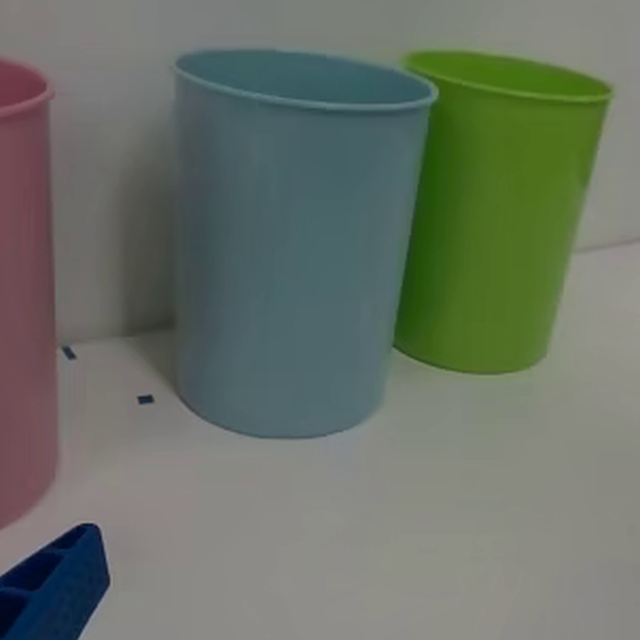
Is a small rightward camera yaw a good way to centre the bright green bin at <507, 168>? Yes
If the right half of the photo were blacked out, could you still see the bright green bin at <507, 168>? No
